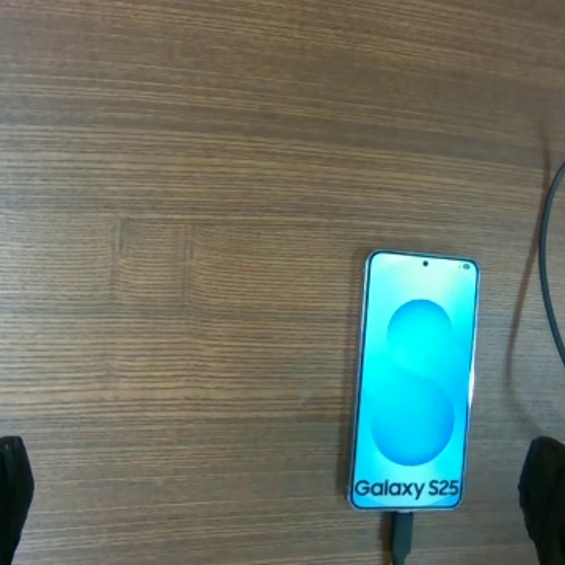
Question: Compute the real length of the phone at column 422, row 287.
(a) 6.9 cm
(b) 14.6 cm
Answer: b

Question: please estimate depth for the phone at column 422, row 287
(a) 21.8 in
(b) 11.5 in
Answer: b

